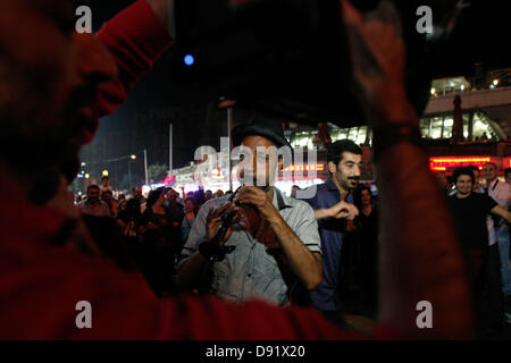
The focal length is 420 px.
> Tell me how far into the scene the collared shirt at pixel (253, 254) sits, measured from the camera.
I'd say 1.45 meters.
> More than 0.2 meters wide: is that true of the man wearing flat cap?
Yes.
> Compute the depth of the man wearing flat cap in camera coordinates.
That's 1.52 meters.
